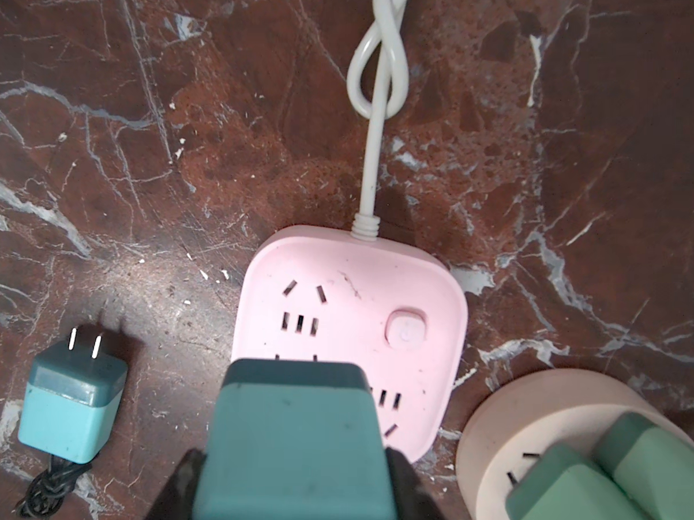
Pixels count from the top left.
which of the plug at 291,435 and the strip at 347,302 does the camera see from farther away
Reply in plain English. I think the strip.
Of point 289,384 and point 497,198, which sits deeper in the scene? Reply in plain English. Looks like point 497,198.
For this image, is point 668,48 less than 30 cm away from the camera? Yes
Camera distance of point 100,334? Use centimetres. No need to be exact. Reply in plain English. Somewhere near 20 cm.
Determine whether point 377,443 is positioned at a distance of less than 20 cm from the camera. Yes
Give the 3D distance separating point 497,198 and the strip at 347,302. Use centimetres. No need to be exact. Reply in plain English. Roughly 9 cm.
